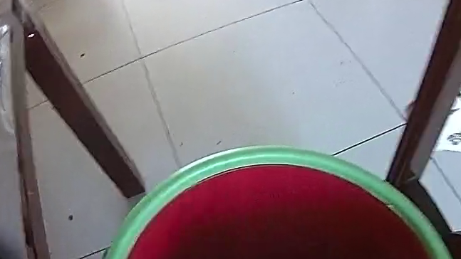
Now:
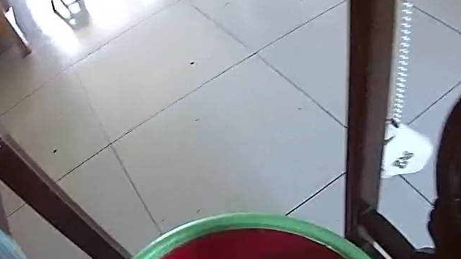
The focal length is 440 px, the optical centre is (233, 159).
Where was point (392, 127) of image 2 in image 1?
[459, 100]
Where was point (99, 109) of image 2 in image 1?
[135, 22]
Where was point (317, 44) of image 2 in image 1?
[371, 4]
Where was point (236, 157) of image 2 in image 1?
[267, 97]
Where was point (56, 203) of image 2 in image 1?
[78, 106]
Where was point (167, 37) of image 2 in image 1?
out of view
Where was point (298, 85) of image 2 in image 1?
[344, 40]
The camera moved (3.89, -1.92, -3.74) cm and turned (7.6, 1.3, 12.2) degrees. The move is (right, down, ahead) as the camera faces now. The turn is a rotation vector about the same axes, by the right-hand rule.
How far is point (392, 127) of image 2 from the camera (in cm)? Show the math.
Match in image 1: (459, 100)
Lens distortion: too large to triangulate
Depth ~ 45.8 cm
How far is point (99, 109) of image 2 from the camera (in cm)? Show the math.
Match in image 1: (135, 22)
Lens distortion: too large to triangulate
Depth ~ 156.7 cm
